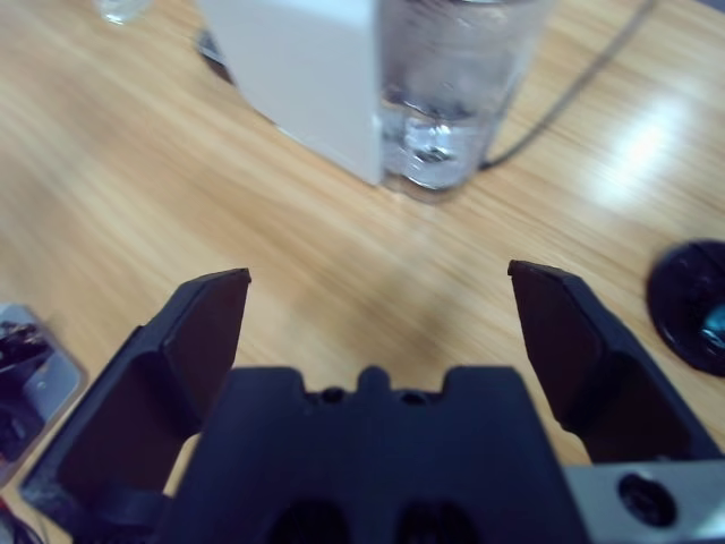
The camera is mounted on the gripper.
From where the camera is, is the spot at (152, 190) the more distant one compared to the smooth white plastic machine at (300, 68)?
yes
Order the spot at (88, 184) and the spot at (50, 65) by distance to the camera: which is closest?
spot at (88, 184)
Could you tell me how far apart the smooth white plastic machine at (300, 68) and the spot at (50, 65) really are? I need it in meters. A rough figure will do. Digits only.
0.40
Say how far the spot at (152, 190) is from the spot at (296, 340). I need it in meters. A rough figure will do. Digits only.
0.21
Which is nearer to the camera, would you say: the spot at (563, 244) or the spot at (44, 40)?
spot at (563, 244)
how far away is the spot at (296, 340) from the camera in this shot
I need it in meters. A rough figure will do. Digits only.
0.26
